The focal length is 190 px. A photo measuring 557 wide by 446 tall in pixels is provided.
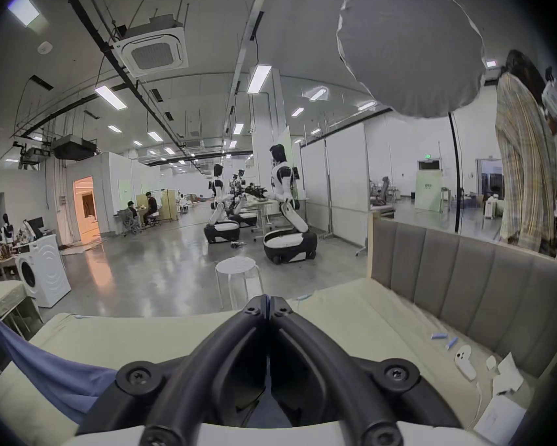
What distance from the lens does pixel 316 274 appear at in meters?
2.07

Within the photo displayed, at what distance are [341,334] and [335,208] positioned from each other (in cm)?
276.7

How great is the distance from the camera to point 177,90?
4988 millimetres

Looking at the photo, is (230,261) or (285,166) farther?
(285,166)

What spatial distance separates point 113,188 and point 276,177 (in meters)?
6.45

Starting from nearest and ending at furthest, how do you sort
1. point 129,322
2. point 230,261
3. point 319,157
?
1. point 129,322
2. point 230,261
3. point 319,157

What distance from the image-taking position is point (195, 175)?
282.04 inches

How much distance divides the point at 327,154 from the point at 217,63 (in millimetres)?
4766

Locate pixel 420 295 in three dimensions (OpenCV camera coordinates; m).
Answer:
(0.621, 0.313, 0.623)

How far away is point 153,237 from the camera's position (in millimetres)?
4629

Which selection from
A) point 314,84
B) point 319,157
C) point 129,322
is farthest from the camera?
point 314,84

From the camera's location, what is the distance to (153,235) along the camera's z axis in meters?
4.88

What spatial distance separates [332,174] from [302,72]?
5.12m

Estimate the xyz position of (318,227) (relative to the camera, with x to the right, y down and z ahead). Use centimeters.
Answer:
(83.3, 8.6, 384.3)

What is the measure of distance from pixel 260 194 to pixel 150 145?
7.50 meters

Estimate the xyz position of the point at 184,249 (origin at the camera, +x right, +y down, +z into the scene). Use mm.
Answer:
(-1905, 543, 3446)

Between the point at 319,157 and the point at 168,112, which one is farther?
the point at 168,112

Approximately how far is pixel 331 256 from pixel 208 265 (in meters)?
1.80

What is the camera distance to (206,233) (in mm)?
3512

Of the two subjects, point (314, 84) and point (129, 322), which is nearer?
point (129, 322)

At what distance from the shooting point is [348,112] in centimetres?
809.1

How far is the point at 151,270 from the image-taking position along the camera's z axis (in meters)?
2.41

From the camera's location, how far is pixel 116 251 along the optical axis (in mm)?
3374
